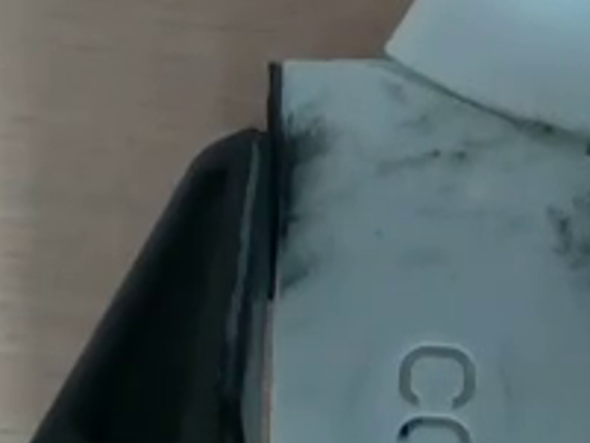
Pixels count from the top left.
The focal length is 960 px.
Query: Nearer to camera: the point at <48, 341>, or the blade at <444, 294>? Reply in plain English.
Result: The blade at <444, 294> is the nearer one.
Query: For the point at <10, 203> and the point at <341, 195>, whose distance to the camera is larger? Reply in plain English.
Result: The point at <10, 203> is more distant.
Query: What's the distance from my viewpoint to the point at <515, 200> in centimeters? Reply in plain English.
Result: 12.2 cm from the camera.
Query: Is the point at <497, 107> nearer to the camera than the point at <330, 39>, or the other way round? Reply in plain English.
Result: The point at <497, 107> is closest.
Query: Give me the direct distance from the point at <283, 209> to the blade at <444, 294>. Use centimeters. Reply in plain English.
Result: Around 2.3 cm, point to point.
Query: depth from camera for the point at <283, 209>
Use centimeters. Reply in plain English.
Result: Estimated at 12.4 cm.
